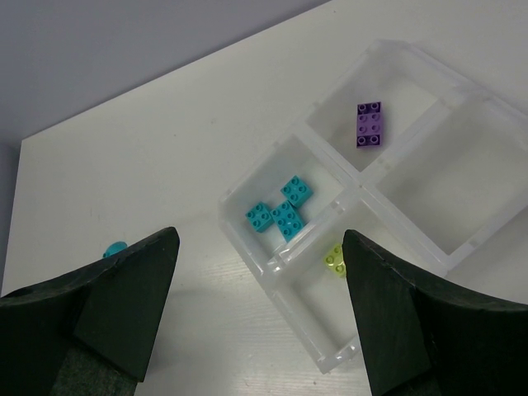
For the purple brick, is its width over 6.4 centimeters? No
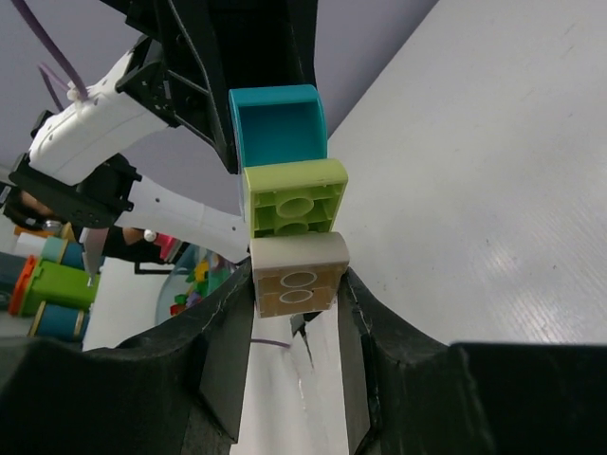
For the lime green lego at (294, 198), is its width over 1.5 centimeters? Yes
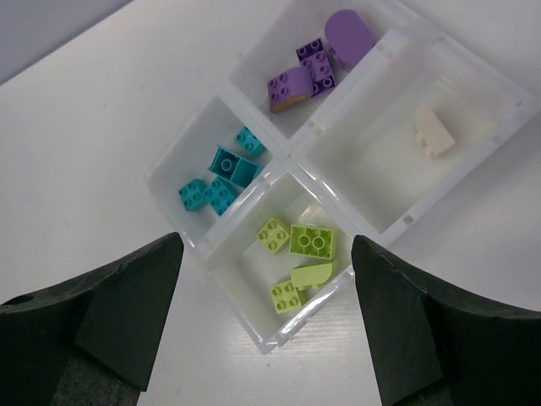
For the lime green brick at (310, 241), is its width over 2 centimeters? Yes
